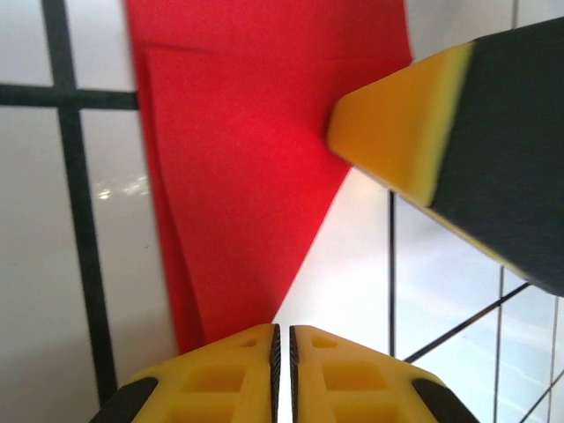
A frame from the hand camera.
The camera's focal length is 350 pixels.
Prompt: distance camera point 220,382
I need it in cm.
Response: The depth is 7.2 cm.

Prompt: So how far away from us is point 504,48 in this picture? I need it in cm.
Response: 6.9 cm from the camera.

Prompt: In this photo, does point 293,94 lie less than 4 cm from the point the shot was taken from? (Y/N)
Response: N

